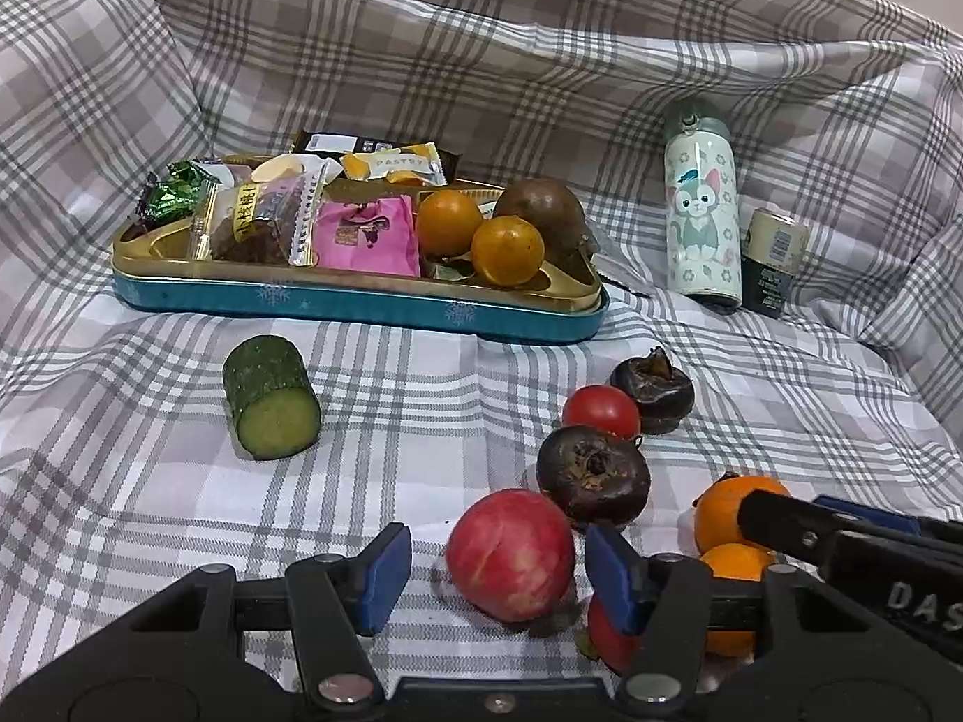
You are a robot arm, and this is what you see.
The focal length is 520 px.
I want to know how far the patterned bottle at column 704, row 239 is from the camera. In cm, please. around 38.3 centimetres
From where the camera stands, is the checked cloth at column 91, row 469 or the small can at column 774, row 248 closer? the checked cloth
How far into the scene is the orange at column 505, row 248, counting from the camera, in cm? around 25.8 centimetres
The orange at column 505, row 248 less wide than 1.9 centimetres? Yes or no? no
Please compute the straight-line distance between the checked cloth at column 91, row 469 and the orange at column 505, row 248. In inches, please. around 8.6 inches
